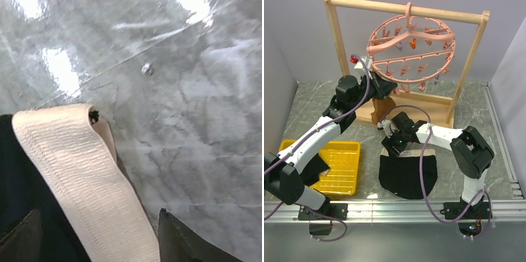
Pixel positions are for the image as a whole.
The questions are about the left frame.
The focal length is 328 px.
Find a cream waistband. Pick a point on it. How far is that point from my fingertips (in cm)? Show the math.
Where the fingertips would meet: pixel (97, 218), depth ≈ 14.9 cm
Cream waistband: pixel (81, 189), depth ≈ 14.8 cm
Forward = object depth − fingertip depth = 14.8 − 14.9 = -0.1 cm
Right of the fingertips ≈ -0.7 cm
Down from the fingertips ≈ -1.3 cm
Straight-line distance = √(forward² + right² + down²) = √((-0.1)² + (-0.7)² + (-1.3)²) = 1.5 cm
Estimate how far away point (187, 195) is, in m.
0.158
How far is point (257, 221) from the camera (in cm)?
15.5
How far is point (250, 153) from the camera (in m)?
0.146
